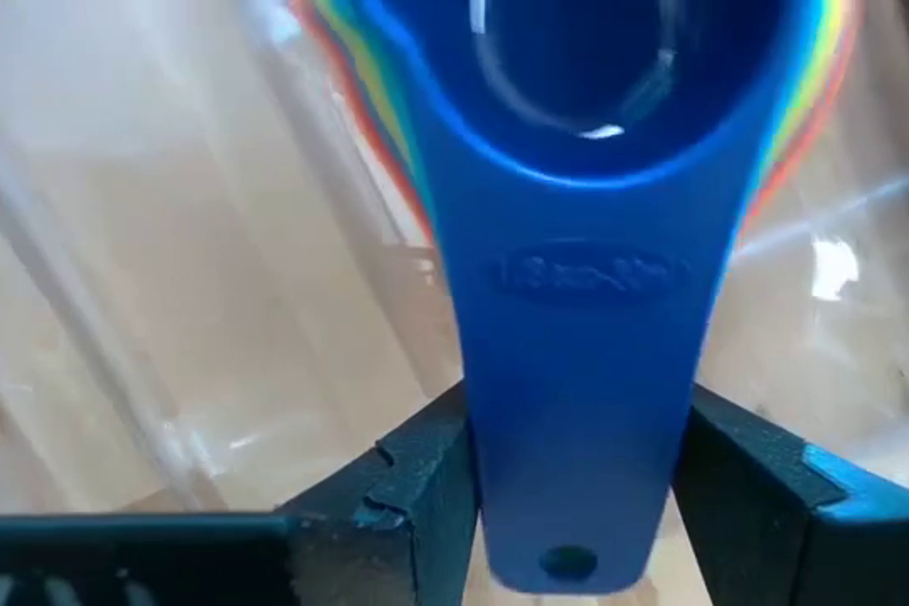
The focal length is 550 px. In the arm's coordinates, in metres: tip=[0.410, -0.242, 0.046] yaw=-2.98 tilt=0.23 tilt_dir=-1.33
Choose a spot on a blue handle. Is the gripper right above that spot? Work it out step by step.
Blue handle: pixel (586, 221)
Spot straight below the gripper: (580, 398)
Error right in the image ≈ -0.004 m
Error up in the image ≈ 0.034 m
Image right, in the arm's axes = (cos(yaw), sin(yaw)) = (cos(-2.98), sin(-2.98)) = (-0.987, -0.161)
Image up, in the arm's axes = (-sin(yaw), cos(yaw)) = (0.161, -0.987)
Move = error right × image right + error up × image up = -0.004 × (-0.987, -0.161) + 0.034 × (0.161, -0.987) = (0.009, -0.033) m
Goal = tip + move = (0.410, -0.242) + (0.009, -0.033) = (0.419, -0.275) m
Length of the move = √(0.009² + (-0.033)²) = 0.034 m
Lined up (within 0.02 m)? 0.034 ≥ 0.02, so no
